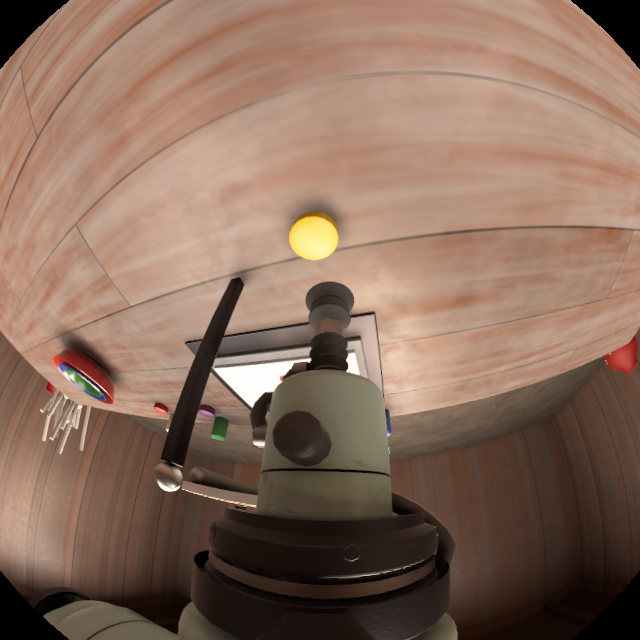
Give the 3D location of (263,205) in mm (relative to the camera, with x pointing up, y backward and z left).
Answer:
(94, -183, 47)

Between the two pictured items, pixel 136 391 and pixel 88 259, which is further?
pixel 136 391

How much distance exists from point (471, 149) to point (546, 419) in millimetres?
5799

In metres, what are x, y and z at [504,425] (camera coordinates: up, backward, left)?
(-1.708, -2.915, -2.988)

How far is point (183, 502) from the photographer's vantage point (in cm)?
376.3

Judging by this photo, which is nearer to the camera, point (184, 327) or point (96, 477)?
point (184, 327)

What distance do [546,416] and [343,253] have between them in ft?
17.966

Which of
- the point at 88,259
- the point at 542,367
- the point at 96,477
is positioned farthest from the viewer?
the point at 96,477

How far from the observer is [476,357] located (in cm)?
31.9

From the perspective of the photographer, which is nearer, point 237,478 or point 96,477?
point 96,477

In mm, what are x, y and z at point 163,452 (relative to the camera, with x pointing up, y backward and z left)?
(-80, -111, 94)

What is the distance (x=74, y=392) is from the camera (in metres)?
0.618

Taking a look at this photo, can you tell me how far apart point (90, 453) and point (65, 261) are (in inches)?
174.93

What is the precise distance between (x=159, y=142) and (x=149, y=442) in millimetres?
5330

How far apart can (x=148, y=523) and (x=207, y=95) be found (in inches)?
226.73

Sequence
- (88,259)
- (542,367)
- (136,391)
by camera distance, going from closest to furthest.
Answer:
(88,259), (542,367), (136,391)

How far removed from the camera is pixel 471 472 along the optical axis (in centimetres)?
318.5

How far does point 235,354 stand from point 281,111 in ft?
0.916

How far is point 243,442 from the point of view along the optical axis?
3.225m

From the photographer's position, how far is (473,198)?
0.539 ft

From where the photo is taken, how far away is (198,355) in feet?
0.541

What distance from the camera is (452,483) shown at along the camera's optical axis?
3.178m

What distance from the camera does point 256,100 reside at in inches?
4.77
